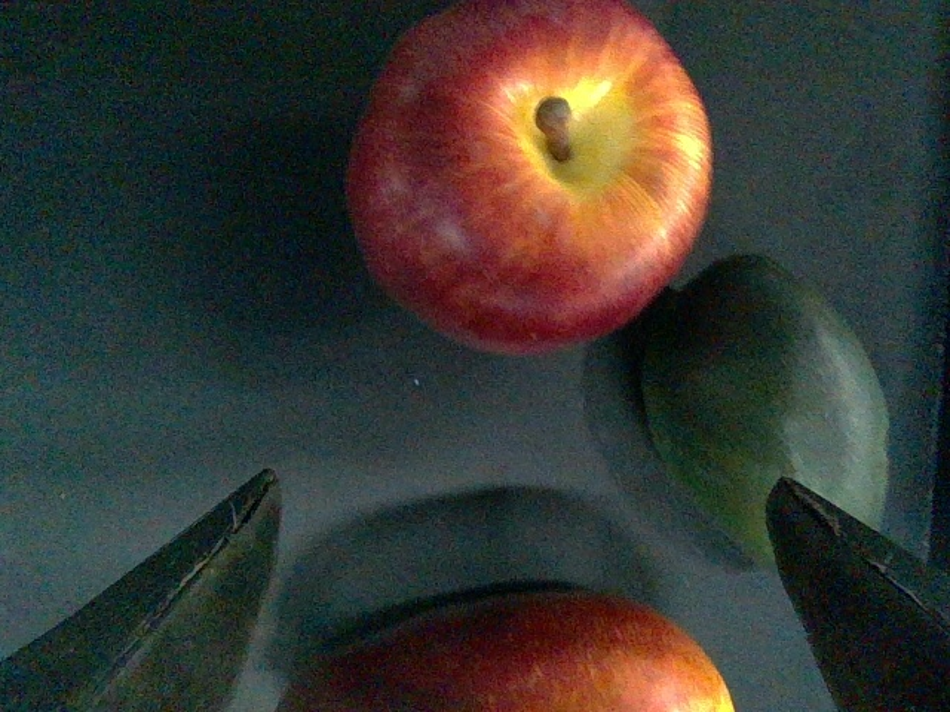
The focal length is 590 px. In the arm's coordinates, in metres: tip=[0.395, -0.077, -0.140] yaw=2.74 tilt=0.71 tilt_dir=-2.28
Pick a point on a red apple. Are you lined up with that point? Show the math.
Red apple: pixel (526, 221)
Going straight down, the gripper lands at: (438, 475)
Error right in the picture ≈ 0.001 m
Error up in the picture ≈ 0.048 m
Picture right, in the arm's axes = (cos(yaw), sin(yaw)) = (cos(2.74), sin(2.74)) = (-0.920, 0.391)
Picture up, in the arm's axes = (-sin(yaw), cos(yaw)) = (-0.391, -0.920)
Move = error right * picture right + error up * picture up = 0.001 * (-0.920, 0.391) + 0.048 * (-0.391, -0.920) = (-0.020, -0.044) m
New position = tip + move = (0.395, -0.077) + (-0.020, -0.044) = (0.375, -0.121) m
Distance to move = sqrt((-0.020)^2 + (-0.044)^2) = 0.048 m
Lined up (within 0.02 m)? 0.048 >= 0.02, so no
